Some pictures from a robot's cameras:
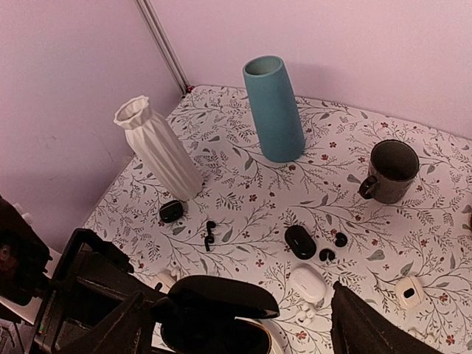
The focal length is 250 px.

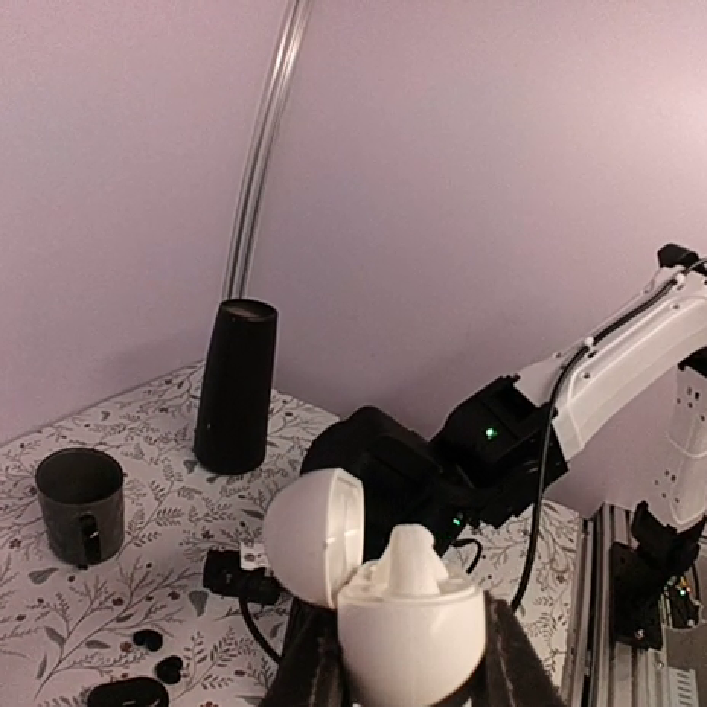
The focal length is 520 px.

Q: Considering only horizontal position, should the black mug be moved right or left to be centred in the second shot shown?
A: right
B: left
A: A: right
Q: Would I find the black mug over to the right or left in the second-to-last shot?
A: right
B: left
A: A: right
